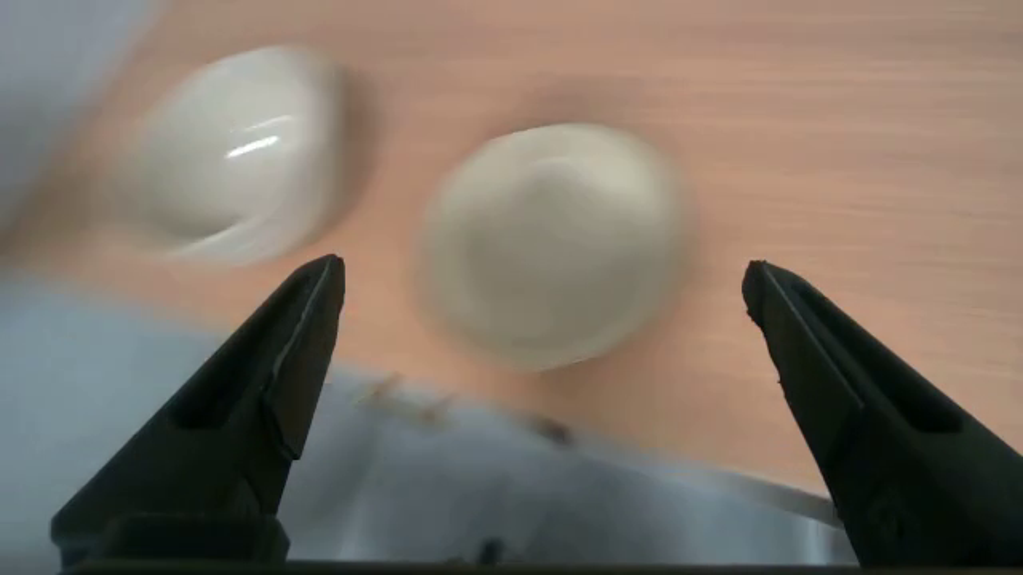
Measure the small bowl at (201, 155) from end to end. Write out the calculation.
True size ≈ 14.7 cm
Endpoints: (127, 155), (339, 155)
Apparent size = 339 - 127 = 212 px
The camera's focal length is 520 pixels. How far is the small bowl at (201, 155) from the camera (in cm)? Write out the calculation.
Distance = focal length * true size / apparent size = 520 * 14.7 / 212 = 36.1 cm
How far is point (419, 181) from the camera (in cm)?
35.8
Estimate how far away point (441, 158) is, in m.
0.358
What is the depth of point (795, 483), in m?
0.230
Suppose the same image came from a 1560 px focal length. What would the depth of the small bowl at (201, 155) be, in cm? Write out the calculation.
Distance = focal length * true size / apparent size = 1560 * 14.7 / 212 = 108.2 cm
